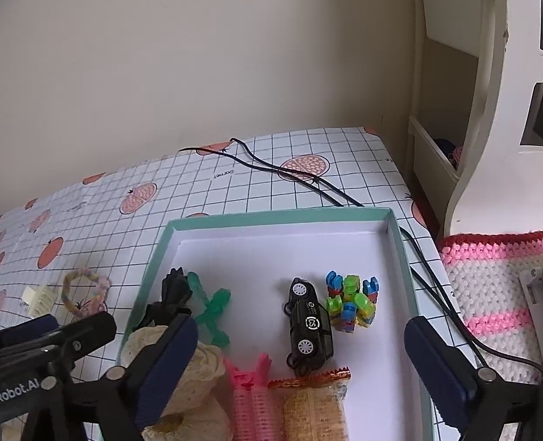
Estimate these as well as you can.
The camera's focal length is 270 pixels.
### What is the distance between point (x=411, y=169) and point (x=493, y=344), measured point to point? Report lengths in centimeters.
Roughly 39.8 cm.

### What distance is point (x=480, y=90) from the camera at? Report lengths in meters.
Roughly 0.195 m.

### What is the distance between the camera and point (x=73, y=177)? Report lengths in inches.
Roughly 21.5 in.

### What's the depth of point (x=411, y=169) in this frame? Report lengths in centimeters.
Roughly 47.9 cm.

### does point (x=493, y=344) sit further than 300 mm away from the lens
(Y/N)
N.

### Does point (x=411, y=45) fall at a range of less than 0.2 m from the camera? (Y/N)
N.

